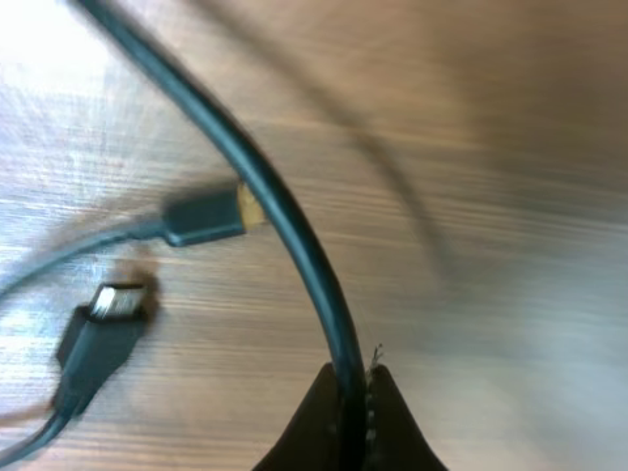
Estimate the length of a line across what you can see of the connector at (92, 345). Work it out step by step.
Physical size: about 2.3 cm
Endpoints: (66, 330), (123, 363)
Apparent size = sqrt((123 - 66)^2 + (363 - 330)^2) = 66 px
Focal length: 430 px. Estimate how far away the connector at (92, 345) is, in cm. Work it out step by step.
Distance from the camera = focal length * physical size / apparent size = 430 * 2.3 / 66 = 15.0 cm
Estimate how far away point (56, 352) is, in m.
0.157
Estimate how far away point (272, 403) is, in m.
0.183
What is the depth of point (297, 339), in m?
0.172
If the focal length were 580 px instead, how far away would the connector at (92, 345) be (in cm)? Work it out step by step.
Distance from the camera = focal length * physical size / apparent size = 580 * 2.3 / 66 = 20.2 cm
